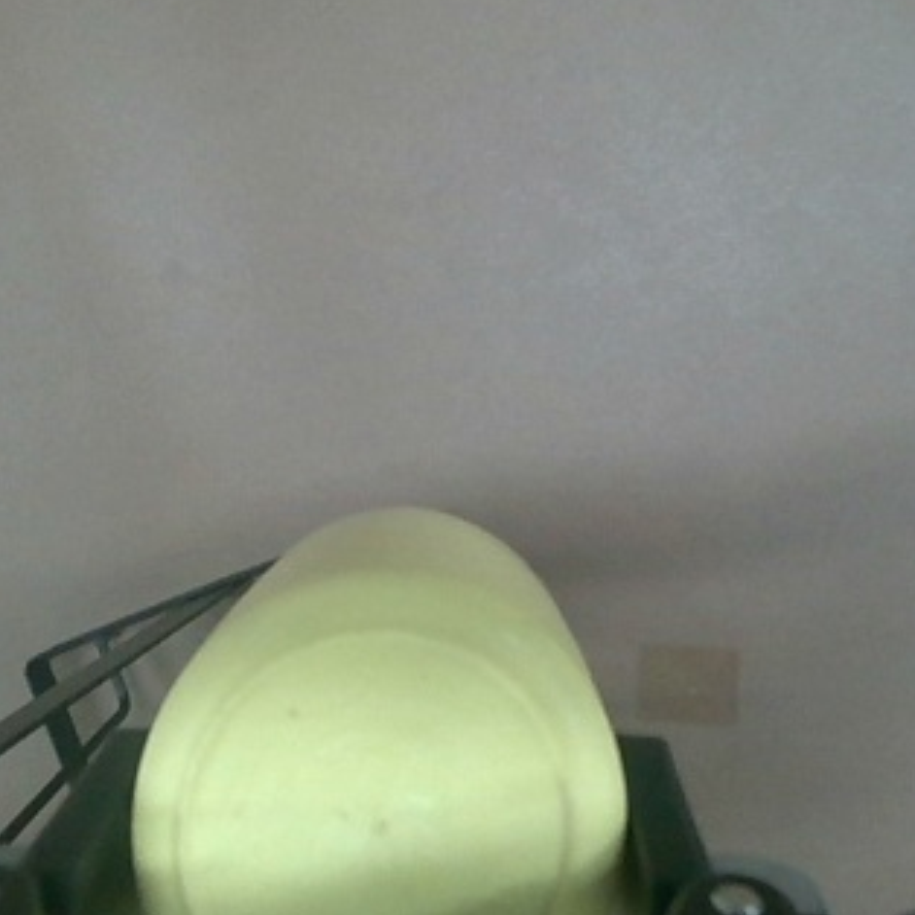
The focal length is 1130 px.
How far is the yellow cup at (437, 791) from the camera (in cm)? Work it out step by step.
Physical span ≈ 5.3 cm
Opposite edges: (135, 791), (625, 791)
Span in the image = 625 − 135 = 490 px
Distance = focal length × physical span ÷ span in the image = 1130 × 5.3 ÷ 490 = 12.2 cm
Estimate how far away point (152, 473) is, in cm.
35.5
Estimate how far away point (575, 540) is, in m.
0.34
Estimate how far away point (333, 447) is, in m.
0.35
